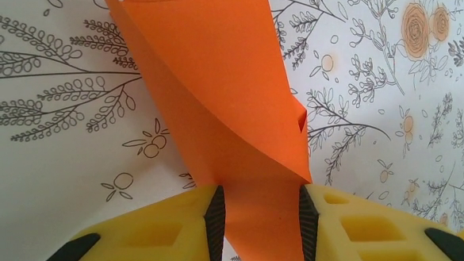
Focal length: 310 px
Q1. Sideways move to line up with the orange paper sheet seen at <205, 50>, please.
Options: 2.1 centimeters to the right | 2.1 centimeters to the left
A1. 2.1 centimeters to the left

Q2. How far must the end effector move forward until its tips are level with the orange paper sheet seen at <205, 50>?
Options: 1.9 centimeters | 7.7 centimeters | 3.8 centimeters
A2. 3.8 centimeters

